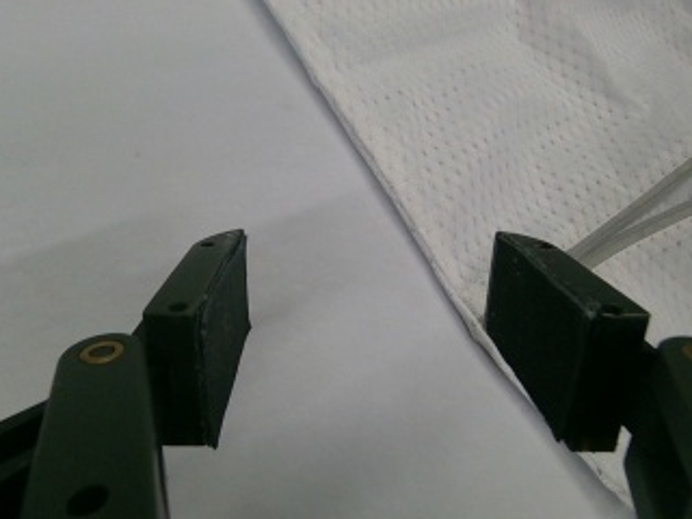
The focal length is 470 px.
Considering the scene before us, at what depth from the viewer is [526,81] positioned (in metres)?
0.225

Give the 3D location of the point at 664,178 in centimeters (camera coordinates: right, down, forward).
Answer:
(15.3, -3.9, 23.2)

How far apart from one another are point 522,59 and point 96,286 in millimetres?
213

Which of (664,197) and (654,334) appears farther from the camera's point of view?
(664,197)

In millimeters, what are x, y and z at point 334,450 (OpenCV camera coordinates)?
(-4, 55, 136)

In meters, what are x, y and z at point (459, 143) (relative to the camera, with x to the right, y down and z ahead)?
(0.046, -0.048, 0.195)

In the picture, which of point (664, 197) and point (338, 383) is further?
point (664, 197)

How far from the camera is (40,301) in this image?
0.121 metres

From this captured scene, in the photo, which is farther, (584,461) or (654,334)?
(654,334)

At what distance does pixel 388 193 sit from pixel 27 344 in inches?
4.87

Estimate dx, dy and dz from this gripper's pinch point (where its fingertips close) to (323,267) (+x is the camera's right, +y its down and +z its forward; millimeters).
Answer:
(-12, 0, 44)

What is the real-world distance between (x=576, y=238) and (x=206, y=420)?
17.6cm

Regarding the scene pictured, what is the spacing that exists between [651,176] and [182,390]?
239 millimetres

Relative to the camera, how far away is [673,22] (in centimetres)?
30.0

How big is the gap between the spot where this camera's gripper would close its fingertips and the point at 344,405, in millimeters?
52

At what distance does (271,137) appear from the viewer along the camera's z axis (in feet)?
0.546

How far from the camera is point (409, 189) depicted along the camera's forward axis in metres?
0.178

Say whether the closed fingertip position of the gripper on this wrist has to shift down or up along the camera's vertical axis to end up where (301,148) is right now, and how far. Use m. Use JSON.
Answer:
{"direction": "up", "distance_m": 0.042}

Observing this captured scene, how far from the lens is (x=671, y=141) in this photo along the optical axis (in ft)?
0.801

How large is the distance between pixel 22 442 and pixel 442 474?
0.119 meters

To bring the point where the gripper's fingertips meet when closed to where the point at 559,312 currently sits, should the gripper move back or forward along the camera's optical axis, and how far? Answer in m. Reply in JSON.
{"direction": "back", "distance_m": 0.029}

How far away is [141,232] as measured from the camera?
0.138m

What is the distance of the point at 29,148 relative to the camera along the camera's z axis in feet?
0.440

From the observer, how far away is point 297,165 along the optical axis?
0.166m

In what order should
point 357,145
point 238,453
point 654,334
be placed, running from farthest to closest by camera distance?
1. point 654,334
2. point 357,145
3. point 238,453

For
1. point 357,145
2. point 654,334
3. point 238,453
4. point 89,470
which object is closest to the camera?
point 89,470

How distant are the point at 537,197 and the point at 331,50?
0.343 feet
